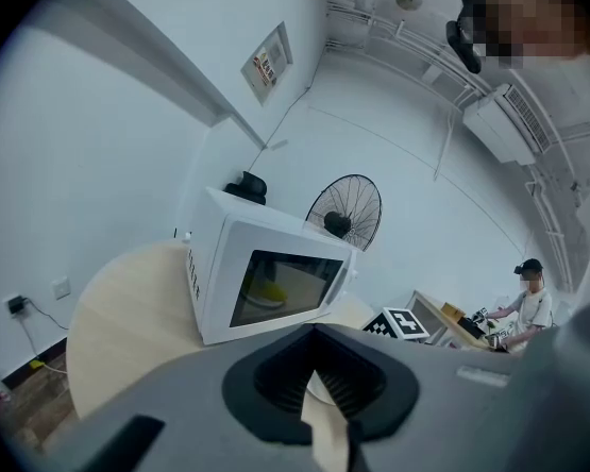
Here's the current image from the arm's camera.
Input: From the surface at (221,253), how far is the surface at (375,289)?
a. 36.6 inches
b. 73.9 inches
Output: b
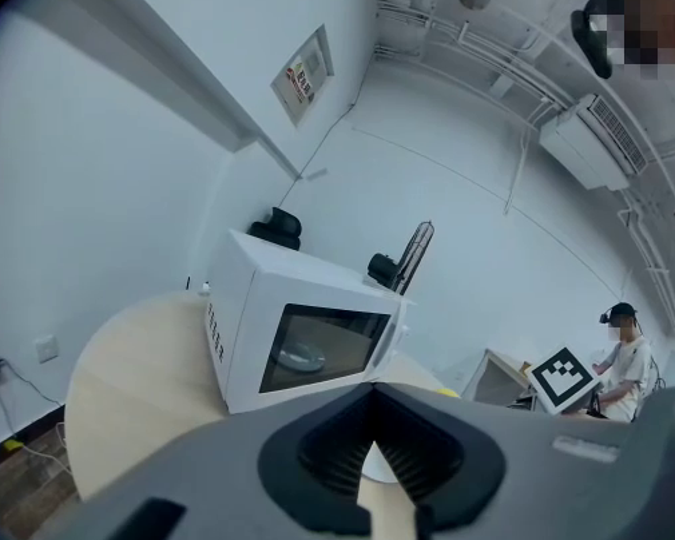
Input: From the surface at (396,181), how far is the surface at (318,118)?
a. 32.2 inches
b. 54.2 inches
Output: a
